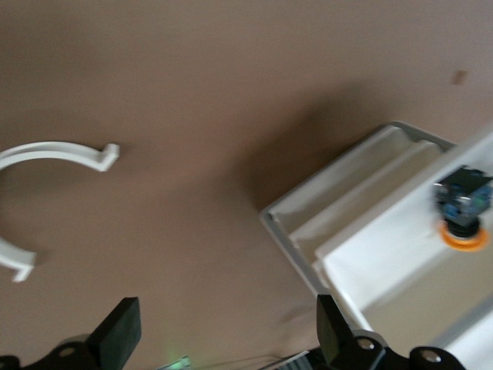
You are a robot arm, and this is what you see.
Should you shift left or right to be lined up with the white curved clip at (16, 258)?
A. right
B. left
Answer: B.
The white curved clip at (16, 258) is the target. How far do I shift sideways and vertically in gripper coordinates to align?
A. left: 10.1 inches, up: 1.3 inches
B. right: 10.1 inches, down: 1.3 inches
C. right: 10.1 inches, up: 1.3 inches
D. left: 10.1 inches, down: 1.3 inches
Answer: D.
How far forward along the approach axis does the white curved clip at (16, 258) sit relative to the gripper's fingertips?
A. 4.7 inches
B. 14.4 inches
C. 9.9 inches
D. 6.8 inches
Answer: D.
